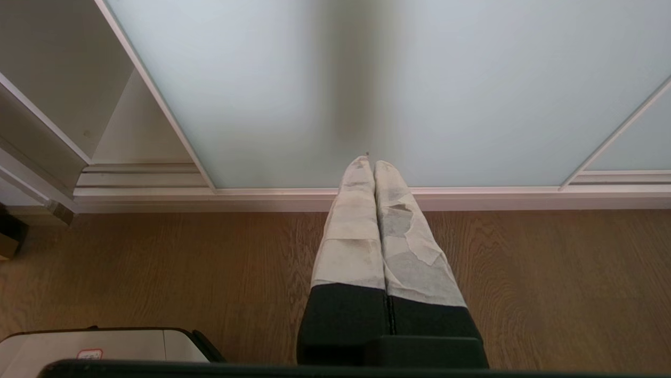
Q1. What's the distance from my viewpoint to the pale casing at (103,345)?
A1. 19.0 inches or so.

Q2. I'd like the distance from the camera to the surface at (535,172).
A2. 30.5 inches from the camera.

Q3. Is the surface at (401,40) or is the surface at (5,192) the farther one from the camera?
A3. The more distant is the surface at (5,192).

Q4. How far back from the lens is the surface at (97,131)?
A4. It's roughly 35.3 inches from the lens.

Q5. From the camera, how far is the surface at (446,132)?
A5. About 25.6 inches from the camera.

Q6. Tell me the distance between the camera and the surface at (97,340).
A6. The camera is 19.1 inches from the surface at (97,340).

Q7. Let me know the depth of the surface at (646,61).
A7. About 20.4 inches.

